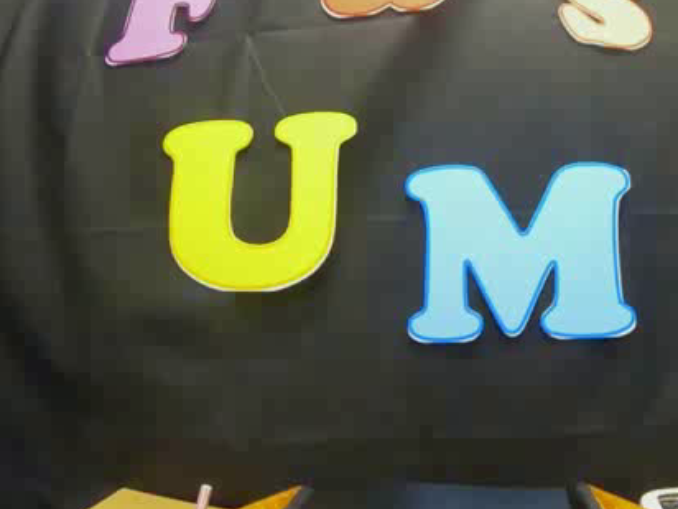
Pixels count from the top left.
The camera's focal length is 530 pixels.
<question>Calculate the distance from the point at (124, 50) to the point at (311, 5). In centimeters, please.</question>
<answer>That's roughly 33.8 cm.</answer>
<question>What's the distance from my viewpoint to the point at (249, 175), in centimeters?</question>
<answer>76.3 cm or so.</answer>
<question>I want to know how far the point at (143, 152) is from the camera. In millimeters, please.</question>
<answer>It's roughly 788 mm from the lens.</answer>
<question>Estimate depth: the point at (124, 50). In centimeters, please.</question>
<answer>I'd say 80.5 cm.</answer>
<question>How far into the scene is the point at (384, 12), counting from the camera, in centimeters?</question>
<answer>I'd estimate 73.5 cm.</answer>
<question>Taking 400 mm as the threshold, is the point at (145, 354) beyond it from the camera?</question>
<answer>yes</answer>
